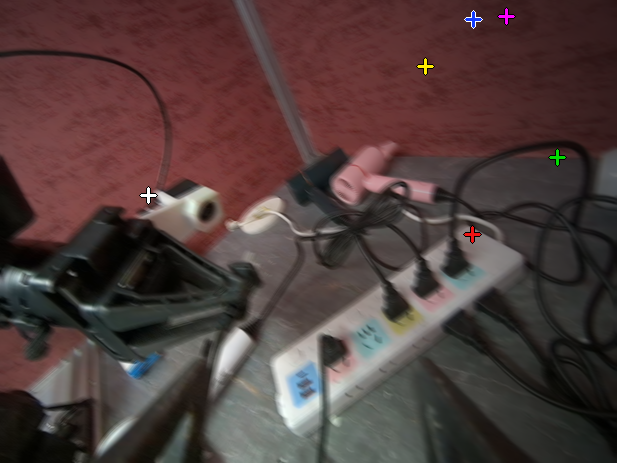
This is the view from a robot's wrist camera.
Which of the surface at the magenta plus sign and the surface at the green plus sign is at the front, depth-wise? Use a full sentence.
In the comparison between the surface at the magenta plus sign and the surface at the green plus sign, the closer to the camera is the surface at the magenta plus sign.
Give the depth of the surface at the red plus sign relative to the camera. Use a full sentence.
The camera is separated from the surface at the red plus sign by 32.8 centimeters.
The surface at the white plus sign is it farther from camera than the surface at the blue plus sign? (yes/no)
yes
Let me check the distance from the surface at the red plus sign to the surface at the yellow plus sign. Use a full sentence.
Going straight from the surface at the red plus sign to the surface at the yellow plus sign covers 31.7 centimeters.
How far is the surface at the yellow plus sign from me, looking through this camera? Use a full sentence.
Seen from the camera, the surface at the yellow plus sign lies at a depth of 46.8 centimeters.
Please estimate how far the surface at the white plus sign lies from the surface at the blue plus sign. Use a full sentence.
Measured in 3D, the distance from the surface at the white plus sign to the surface at the blue plus sign is 70.5 centimeters.
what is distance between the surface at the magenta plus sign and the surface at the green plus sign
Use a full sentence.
As the crow flies, the surface at the magenta plus sign to the surface at the green plus sign is 22.0 centimeters.
